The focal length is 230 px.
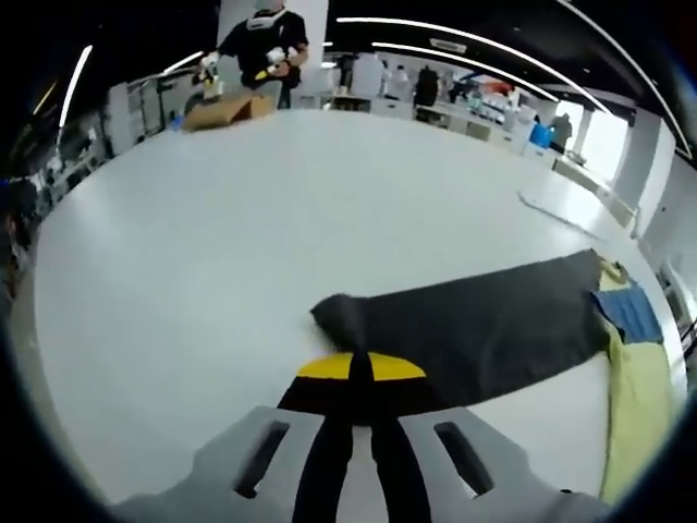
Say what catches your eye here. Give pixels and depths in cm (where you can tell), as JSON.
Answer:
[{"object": "garment", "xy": [632, 392]}, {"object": "cardboard box", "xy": [223, 109], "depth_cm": 61.1}, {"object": "white table", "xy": [218, 240], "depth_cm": 21.5}, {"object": "dark grey sleeve", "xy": [479, 327], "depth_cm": 15.8}]

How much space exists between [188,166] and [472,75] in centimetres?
603.4

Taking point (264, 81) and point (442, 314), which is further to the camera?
point (264, 81)

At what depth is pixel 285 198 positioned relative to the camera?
11.13 inches

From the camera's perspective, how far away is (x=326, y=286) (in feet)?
0.605

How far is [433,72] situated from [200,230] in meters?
2.189

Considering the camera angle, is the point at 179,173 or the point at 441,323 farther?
the point at 179,173

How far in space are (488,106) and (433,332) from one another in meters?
5.432

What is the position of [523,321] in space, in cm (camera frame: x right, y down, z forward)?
(14.6, 5.7, 16.1)

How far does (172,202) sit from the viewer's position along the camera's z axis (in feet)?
0.897

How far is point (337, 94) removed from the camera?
69.26 inches

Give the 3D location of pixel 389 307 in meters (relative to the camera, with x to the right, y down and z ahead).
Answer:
(0.023, 0.037, 0.165)

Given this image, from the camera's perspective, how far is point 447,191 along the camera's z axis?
34.2 cm

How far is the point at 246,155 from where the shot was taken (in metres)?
0.417

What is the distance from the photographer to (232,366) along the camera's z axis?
0.410ft

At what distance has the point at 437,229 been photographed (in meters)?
0.257

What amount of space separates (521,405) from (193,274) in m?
0.297
